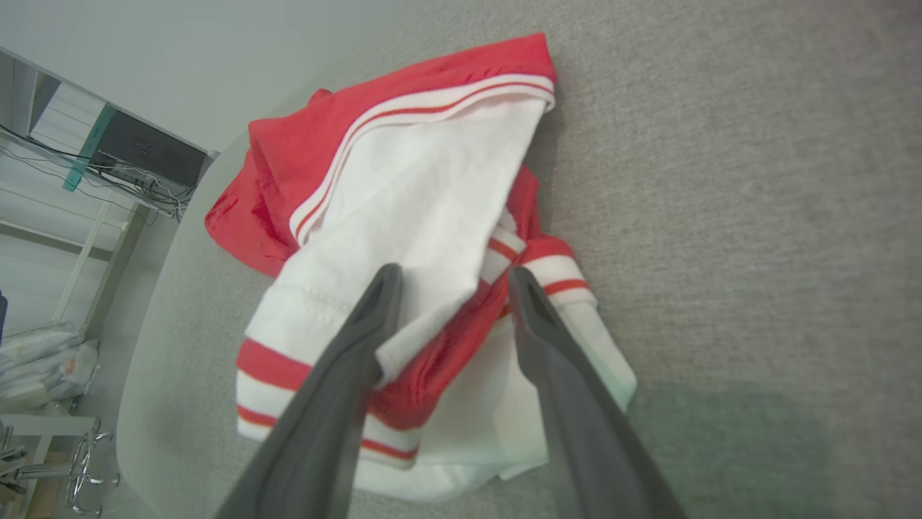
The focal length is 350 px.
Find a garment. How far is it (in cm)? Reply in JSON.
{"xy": [382, 181], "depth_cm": 13.6}
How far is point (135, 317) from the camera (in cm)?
201.5
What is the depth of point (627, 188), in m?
0.133
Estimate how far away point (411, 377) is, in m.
0.092
